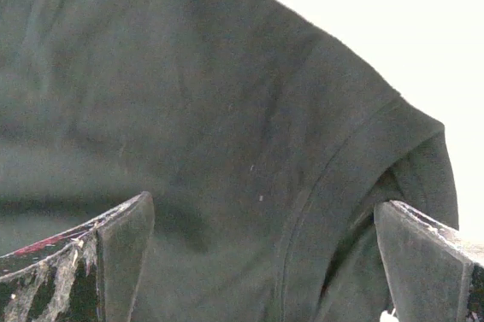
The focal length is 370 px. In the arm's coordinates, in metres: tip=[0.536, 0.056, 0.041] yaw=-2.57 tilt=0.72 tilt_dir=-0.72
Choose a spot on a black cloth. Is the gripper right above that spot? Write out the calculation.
Black cloth: pixel (120, 78)
Going straight down, the gripper lands at: (277, 185)
Gap right in the picture ≈ -0.079 m
Gap up in the picture ≈ 0.049 m
Picture right, in the arm's axes = (cos(yaw), sin(yaw)) = (cos(-2.57), sin(-2.57)) = (-0.841, -0.541)
Picture up, in the arm's axes = (-sin(yaw), cos(yaw)) = (0.541, -0.841)
Move = gap right × picture right + gap up × picture up = -0.079 × (-0.841, -0.541) + 0.049 × (0.541, -0.841) = (0.093, 0.002) m
Goal = tip + move = (0.536, 0.056) + (0.093, 0.002) = (0.629, 0.058) m
Length of the move = √(0.093² + 0.002²) = 0.093 m
Lined up (within 0.02 m)? 0.093 ≥ 0.02, so no
